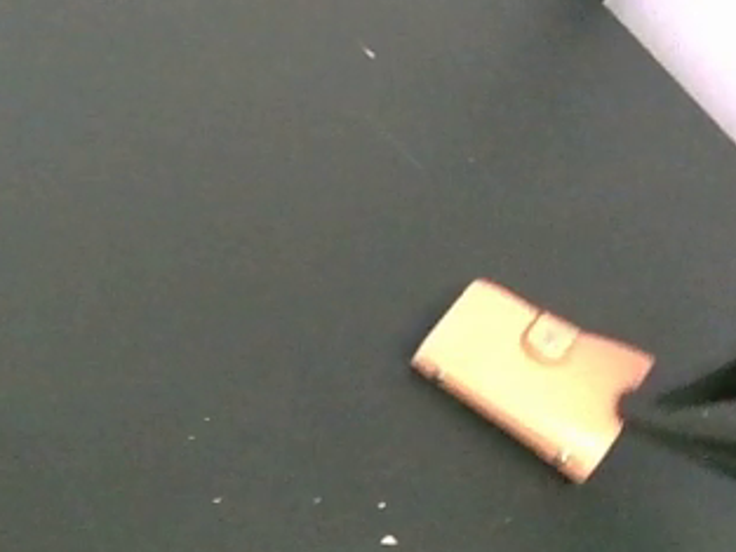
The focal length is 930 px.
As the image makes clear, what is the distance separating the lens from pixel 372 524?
15.92 inches

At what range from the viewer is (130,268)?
0.448 metres

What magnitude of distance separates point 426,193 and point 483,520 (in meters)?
0.226

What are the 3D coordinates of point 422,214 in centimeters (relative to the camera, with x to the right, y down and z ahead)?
(3.1, -3.5, 57.0)

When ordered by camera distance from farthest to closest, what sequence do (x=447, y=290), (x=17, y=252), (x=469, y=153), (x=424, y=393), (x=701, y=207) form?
(x=701, y=207), (x=469, y=153), (x=447, y=290), (x=424, y=393), (x=17, y=252)

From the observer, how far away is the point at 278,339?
0.456 m

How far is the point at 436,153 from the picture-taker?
621 mm

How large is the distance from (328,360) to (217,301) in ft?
0.204

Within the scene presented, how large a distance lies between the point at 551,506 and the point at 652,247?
253 mm

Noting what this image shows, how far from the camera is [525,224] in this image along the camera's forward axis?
60.7cm

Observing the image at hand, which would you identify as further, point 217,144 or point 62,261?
point 217,144

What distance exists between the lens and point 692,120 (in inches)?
31.47

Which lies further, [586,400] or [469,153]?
[469,153]

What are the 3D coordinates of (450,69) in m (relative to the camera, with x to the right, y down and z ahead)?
(0.057, -0.147, 0.700)

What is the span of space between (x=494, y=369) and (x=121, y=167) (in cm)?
22.3

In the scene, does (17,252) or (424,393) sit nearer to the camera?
(17,252)

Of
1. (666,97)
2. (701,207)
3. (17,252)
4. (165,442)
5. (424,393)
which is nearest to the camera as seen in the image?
(165,442)

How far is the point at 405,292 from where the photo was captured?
1.698 ft

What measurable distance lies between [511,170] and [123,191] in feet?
0.903

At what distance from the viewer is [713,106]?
900 millimetres

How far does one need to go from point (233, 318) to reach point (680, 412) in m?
0.216

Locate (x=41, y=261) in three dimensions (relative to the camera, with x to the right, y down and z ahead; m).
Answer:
(-0.155, -0.007, 0.427)

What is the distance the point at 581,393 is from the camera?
1.557ft
